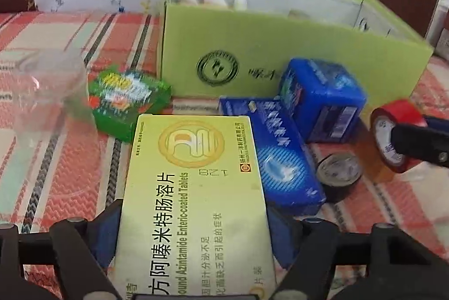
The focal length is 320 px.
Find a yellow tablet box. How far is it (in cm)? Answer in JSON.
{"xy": [195, 202], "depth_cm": 13.3}
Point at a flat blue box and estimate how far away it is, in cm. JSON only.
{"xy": [273, 154], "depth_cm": 22.1}
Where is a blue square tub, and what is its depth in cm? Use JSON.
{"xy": [323, 97], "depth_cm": 23.1}
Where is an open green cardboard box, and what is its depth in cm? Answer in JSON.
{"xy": [286, 49], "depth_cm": 26.1}
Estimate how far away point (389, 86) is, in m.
0.295
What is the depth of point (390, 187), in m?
0.233
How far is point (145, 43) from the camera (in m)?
0.360
